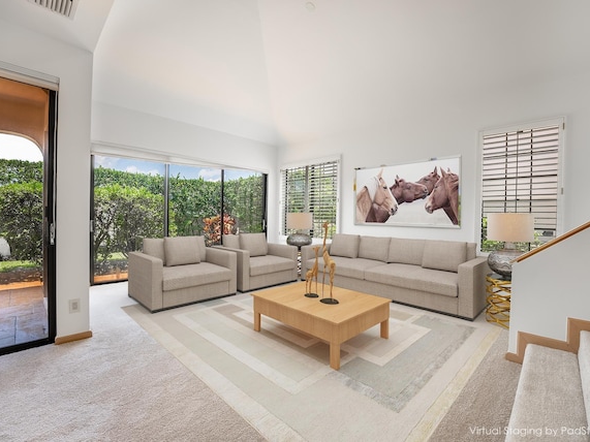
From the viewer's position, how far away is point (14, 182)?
105 inches

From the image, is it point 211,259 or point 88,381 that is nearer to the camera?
point 88,381

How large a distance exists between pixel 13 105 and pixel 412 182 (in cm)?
469

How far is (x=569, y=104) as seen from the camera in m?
3.18

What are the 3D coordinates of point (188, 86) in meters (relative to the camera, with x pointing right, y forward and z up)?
(-1.63, 4.63, 2.08)

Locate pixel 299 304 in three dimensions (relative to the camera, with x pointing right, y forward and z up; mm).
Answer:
(42, 2663, -752)

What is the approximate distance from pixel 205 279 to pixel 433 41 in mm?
3991

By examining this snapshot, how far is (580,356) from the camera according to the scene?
5.82ft

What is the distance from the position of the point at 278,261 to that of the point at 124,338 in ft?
7.77

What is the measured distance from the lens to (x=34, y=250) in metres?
2.77

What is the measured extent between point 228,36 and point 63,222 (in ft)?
9.98

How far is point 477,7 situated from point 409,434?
373 centimetres

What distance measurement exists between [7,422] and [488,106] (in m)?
5.30

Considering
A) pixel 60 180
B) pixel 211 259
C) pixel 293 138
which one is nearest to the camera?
pixel 60 180

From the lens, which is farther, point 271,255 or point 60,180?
point 271,255

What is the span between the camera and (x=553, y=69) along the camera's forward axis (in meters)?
3.15

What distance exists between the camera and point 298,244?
5.23 metres

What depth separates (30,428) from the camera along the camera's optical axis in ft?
5.38

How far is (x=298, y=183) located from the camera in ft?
20.7

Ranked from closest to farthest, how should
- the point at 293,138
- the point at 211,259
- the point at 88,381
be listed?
the point at 88,381
the point at 211,259
the point at 293,138

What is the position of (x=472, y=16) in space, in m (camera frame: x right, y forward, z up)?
(1.84, 2.95, 2.11)

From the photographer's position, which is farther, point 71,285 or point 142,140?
point 142,140

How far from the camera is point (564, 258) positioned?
6.88ft
